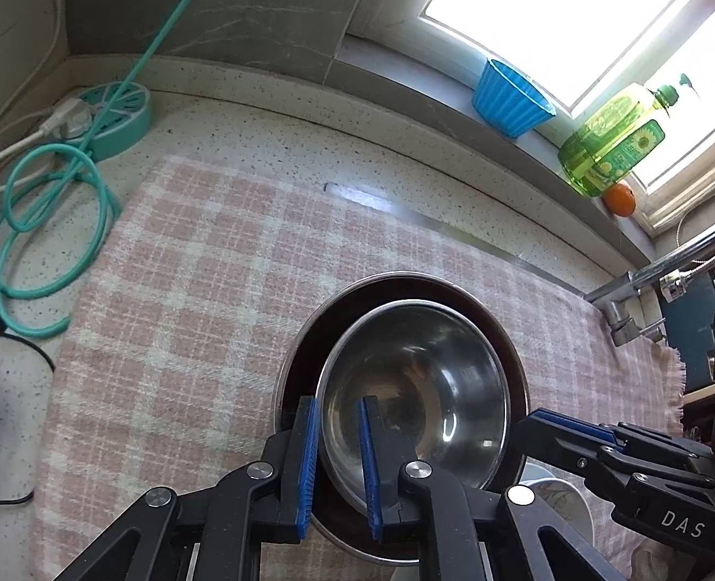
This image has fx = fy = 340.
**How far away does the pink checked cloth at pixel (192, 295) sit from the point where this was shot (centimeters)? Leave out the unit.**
19.5

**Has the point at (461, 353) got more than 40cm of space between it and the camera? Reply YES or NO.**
NO.

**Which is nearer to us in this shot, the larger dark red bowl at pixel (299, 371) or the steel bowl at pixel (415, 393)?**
larger dark red bowl

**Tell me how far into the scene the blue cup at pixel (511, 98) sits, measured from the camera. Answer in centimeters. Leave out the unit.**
32.2

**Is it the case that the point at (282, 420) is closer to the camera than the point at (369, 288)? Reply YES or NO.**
YES.

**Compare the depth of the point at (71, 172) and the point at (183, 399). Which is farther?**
point at (71, 172)

